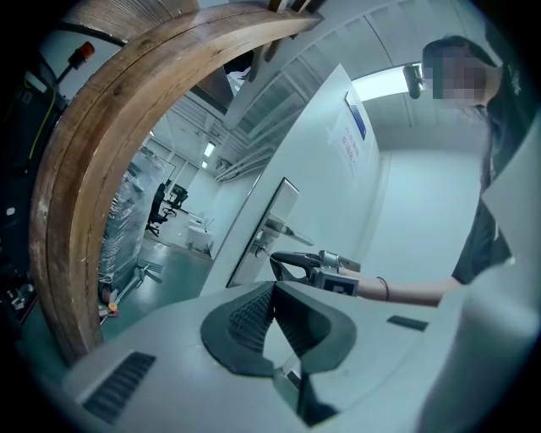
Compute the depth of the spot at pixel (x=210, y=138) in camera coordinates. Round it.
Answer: approximately 290 centimetres
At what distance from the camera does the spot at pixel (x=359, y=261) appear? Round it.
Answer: approximately 79 centimetres
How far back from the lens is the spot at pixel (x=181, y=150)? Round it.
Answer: approximately 354 centimetres
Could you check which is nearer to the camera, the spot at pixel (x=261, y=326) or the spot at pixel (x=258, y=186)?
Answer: the spot at pixel (x=261, y=326)
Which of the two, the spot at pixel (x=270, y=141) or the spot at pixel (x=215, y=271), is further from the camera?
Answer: the spot at pixel (x=270, y=141)
